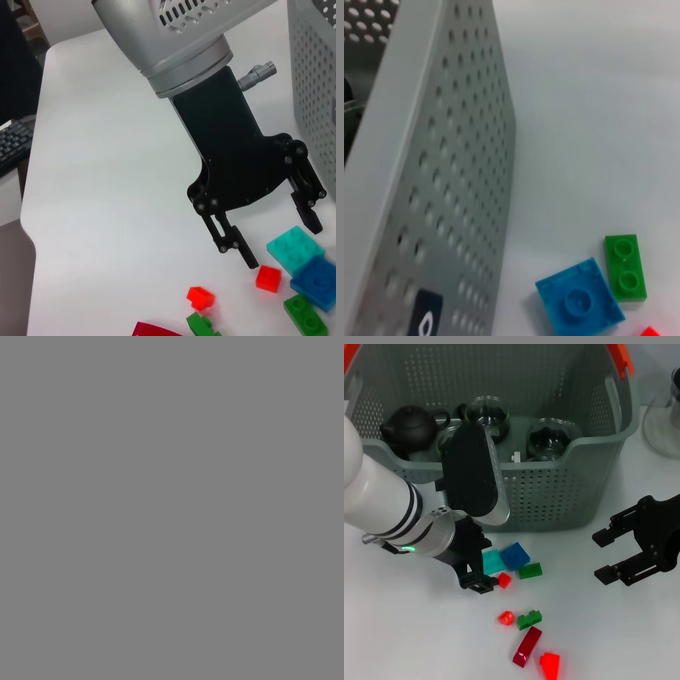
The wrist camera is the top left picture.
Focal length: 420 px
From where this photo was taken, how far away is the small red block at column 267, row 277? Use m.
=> 0.324 metres
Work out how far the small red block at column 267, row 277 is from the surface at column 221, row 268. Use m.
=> 0.040 metres
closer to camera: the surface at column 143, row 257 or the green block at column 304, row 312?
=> the green block at column 304, row 312
